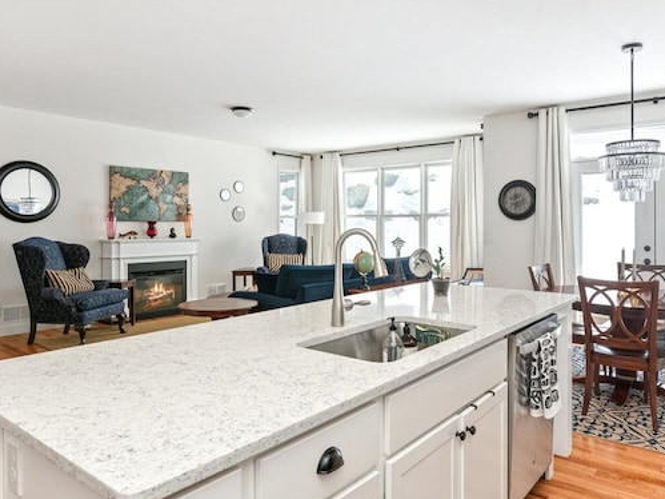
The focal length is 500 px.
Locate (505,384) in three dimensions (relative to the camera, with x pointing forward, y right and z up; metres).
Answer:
(1.90, 0.67, -0.52)

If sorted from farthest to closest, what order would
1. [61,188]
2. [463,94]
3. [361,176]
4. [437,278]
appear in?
[361,176] → [61,188] → [463,94] → [437,278]

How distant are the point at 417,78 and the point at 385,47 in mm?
846

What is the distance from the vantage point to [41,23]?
11.0 feet

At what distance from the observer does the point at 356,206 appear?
28.7 feet

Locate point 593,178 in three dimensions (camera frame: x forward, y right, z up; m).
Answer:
(5.48, 2.92, 0.80)

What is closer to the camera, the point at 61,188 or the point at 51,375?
the point at 51,375

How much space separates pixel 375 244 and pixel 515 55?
2.73 m

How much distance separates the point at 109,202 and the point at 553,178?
5.42 metres

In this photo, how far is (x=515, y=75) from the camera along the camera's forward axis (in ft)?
14.3

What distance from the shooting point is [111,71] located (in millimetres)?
4351

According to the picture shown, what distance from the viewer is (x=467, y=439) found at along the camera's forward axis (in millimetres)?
1615

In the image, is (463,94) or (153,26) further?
(463,94)

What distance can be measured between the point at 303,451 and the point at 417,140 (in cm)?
713

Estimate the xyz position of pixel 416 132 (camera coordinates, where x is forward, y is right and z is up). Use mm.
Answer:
(7044, 1191, 1643)

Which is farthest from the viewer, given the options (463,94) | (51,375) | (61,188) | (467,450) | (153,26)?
(61,188)

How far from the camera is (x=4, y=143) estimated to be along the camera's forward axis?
571 cm

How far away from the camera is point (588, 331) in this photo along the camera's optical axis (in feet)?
10.6

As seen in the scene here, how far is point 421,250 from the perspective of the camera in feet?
7.92

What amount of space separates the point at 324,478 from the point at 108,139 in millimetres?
6457

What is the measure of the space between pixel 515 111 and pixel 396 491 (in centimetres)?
535

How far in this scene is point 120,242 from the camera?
6449 millimetres

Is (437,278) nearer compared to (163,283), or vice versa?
(437,278)
